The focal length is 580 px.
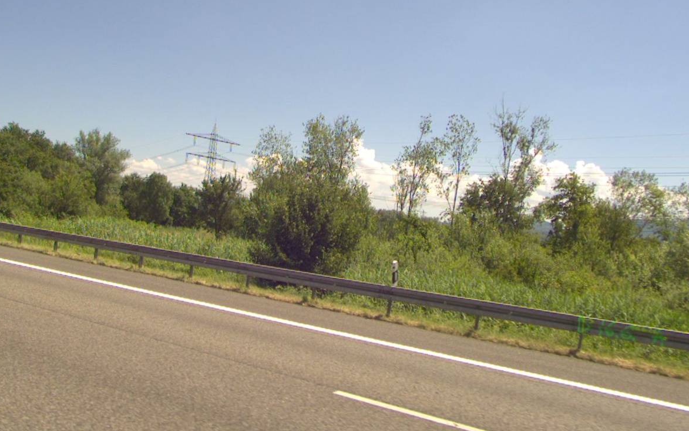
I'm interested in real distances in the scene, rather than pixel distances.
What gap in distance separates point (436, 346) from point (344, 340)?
1.92 metres

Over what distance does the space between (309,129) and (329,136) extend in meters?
2.37

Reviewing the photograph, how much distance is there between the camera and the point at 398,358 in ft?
28.4

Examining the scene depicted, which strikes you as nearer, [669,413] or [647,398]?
[669,413]

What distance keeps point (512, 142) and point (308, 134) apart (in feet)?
53.7

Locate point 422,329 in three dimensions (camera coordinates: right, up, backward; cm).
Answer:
(162, -236, -1262)

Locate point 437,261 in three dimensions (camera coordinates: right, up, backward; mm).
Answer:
(4184, -2053, -27235)

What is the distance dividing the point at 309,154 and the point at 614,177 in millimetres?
22703

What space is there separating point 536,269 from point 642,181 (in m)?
20.1

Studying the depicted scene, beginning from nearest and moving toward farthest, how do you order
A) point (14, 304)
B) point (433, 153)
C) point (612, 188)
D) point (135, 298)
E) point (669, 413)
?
point (669, 413)
point (14, 304)
point (135, 298)
point (612, 188)
point (433, 153)

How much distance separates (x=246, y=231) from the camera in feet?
127

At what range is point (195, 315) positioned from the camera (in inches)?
393

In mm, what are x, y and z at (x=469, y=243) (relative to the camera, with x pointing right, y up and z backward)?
(6294, -1387, -30653)

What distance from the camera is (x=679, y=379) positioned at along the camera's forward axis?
10.8m

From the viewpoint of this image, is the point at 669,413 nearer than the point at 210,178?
Yes

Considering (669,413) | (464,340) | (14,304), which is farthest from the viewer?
(464,340)

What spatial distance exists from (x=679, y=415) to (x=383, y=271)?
15.0 metres

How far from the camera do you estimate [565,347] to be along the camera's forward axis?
12386 millimetres

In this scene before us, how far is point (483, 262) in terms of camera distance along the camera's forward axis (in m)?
29.3

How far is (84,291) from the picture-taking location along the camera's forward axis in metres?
10.8

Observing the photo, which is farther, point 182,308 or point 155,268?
point 155,268

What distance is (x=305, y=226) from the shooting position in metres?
17.4

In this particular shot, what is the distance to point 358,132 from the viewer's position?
48.2 metres
